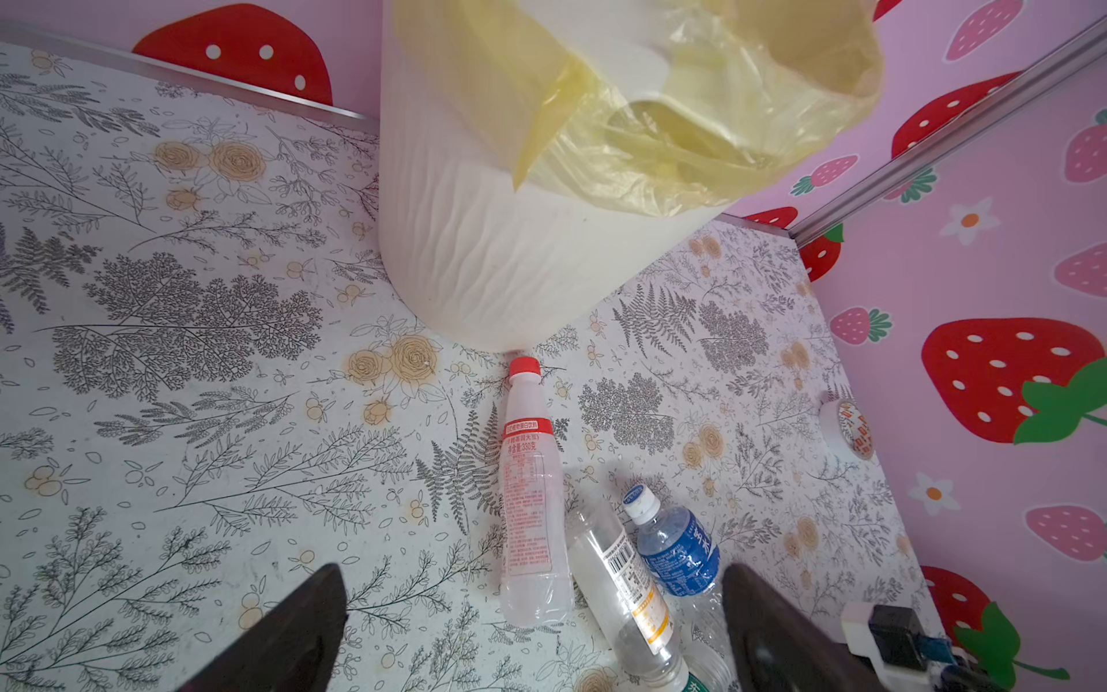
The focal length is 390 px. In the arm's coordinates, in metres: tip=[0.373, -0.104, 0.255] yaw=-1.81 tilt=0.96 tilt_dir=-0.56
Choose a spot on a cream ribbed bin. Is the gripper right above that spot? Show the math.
Cream ribbed bin: at (479, 270)
Going straight down, the gripper lands at: (404, 564)
Offset right in the image ≈ 0.011 m
Offset up in the image ≈ 0.168 m
Image right, in the arm's axes = (cos(yaw), sin(yaw)) = (cos(-1.81), sin(-1.81)) = (-0.237, -0.972)
Image up, in the arm's axes = (-sin(yaw), cos(yaw)) = (0.972, -0.237)
Move = offset right · image right + offset up · image up = 0.011 · (-0.237, -0.972) + 0.168 · (0.972, -0.237) = (0.161, -0.051) m
New position = tip + move = (0.373, -0.104) + (0.161, -0.051) = (0.534, -0.155) m
Distance to move = √(0.161² + (-0.051)²) = 0.169 m
Lined up (within 0.02 m)? 0.169 ≥ 0.02, so no
